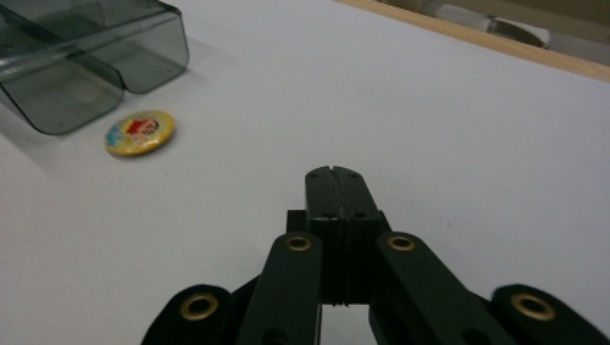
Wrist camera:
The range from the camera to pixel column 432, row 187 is 18.7 cm.
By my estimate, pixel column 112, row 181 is 17.9 cm from the camera.
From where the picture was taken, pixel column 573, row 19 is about 101.9 cm away.
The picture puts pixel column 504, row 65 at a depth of 29.5 cm.
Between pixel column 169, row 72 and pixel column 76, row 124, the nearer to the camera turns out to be pixel column 76, row 124.
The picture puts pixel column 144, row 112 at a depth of 21.3 cm.
